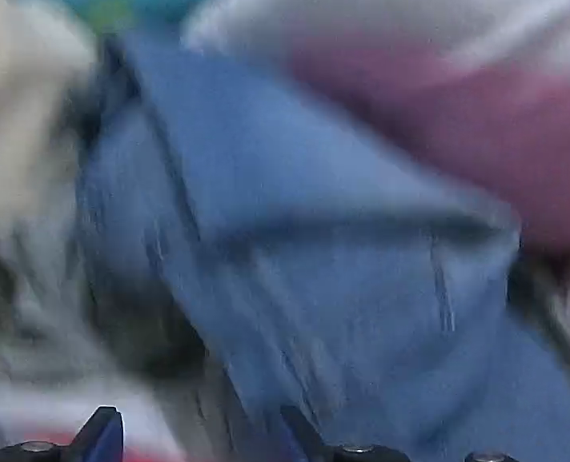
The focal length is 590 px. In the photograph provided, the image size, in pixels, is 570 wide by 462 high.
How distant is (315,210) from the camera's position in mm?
229

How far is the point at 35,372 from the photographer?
0.30 meters

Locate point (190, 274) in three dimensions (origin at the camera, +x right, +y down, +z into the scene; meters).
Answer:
(-0.037, 0.017, 0.232)

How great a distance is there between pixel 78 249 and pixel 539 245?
0.828ft

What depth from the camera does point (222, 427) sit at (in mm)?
287

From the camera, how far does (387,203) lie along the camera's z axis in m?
0.23

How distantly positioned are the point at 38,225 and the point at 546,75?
0.897 feet

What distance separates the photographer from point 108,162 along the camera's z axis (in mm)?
275

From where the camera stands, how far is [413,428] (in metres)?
0.22

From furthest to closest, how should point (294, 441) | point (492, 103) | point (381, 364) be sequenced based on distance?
1. point (492, 103)
2. point (381, 364)
3. point (294, 441)

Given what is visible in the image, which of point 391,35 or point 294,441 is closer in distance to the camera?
point 294,441

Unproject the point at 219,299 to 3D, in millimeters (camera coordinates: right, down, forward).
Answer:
(-25, 26, 225)

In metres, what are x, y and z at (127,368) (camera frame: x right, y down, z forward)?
(-0.083, 0.073, 0.304)

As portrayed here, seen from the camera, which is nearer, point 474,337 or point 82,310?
point 474,337

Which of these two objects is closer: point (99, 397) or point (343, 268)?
point (343, 268)

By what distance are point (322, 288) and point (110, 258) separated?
0.369 feet

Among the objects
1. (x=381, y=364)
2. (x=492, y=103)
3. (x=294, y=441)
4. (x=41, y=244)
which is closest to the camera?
(x=294, y=441)

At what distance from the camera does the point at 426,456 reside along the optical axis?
0.22 metres

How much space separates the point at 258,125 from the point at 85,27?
199mm

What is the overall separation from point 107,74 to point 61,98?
1.26 inches

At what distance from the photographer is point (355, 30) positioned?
29.0 centimetres

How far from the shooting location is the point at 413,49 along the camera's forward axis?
279 mm

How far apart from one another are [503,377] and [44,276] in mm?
243
